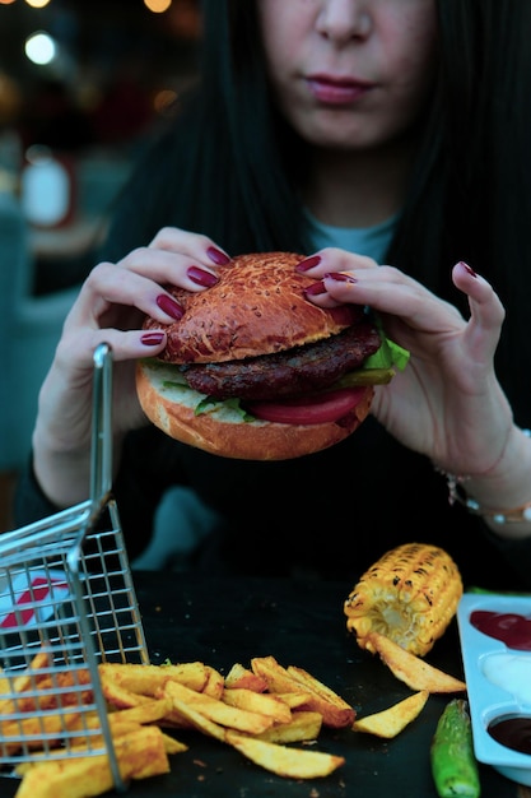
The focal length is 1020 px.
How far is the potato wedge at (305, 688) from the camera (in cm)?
40.4
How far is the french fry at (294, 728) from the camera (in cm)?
38.3
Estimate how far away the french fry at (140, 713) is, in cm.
37.0
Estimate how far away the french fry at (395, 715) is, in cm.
39.3
